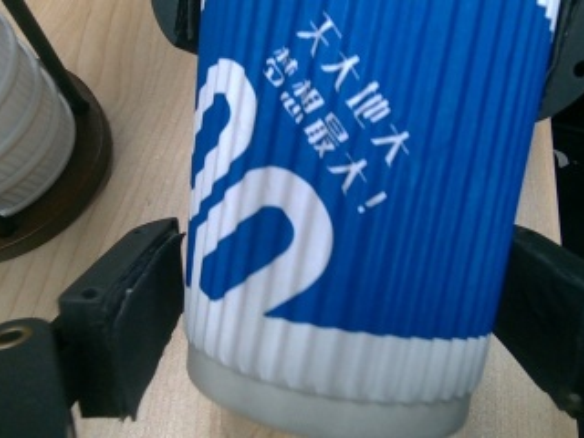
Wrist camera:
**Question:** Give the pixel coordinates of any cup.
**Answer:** <356, 183>

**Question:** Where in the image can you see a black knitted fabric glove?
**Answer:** Can't see any black knitted fabric glove.

